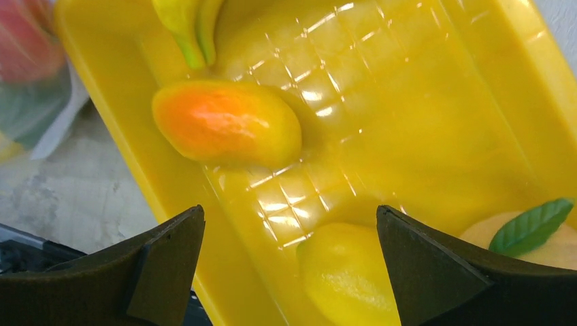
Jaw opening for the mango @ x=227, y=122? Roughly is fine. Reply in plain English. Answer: Around 2 inches across.
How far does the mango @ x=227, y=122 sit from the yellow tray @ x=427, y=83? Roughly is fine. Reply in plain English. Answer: About 5 inches apart.
